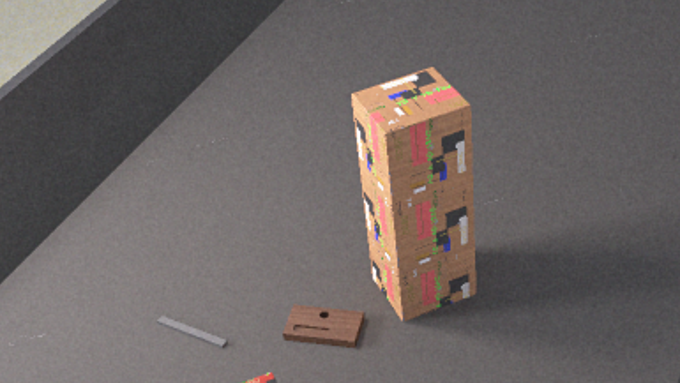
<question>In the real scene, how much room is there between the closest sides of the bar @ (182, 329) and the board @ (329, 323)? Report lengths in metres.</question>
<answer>0.060m.</answer>
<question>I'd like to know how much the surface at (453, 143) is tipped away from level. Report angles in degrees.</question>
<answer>90 degrees.</answer>
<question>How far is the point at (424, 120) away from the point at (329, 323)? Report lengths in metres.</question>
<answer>0.259m.</answer>
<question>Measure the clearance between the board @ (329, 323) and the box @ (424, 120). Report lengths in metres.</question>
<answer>0.033m.</answer>
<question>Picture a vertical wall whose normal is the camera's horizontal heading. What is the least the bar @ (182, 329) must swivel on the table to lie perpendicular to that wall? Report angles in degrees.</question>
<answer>55 degrees.</answer>
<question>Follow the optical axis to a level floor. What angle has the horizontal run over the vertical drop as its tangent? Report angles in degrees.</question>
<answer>52 degrees.</answer>
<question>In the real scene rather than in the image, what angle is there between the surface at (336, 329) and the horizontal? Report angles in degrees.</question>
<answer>2 degrees.</answer>
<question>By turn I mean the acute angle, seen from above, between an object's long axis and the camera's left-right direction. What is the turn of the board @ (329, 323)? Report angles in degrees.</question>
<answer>14 degrees.</answer>
